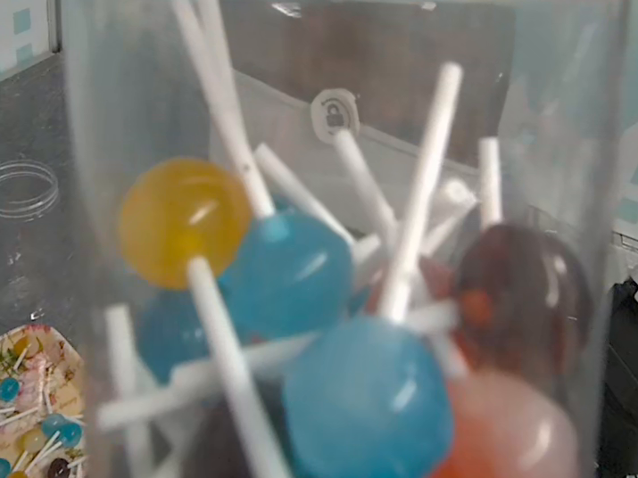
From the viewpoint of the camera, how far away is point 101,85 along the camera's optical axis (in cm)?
6.0

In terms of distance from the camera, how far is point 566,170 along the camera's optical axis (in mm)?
62

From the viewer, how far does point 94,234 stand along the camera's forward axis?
67 mm

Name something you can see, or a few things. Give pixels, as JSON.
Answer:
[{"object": "jar", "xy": [347, 157]}]

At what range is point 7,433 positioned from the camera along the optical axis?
443mm

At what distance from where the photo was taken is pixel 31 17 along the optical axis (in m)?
0.822

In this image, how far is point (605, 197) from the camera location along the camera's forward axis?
2.60 inches

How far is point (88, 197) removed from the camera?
66 millimetres

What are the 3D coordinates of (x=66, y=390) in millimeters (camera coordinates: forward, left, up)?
(475, 187, -100)

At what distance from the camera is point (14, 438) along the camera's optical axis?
443mm
